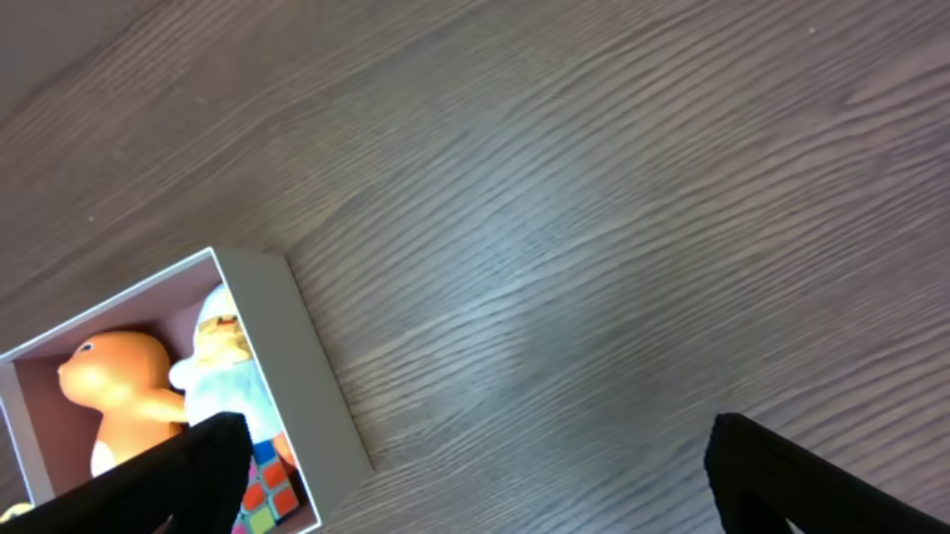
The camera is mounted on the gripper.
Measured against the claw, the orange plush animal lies left.
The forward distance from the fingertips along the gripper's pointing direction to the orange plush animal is 8.6 inches.
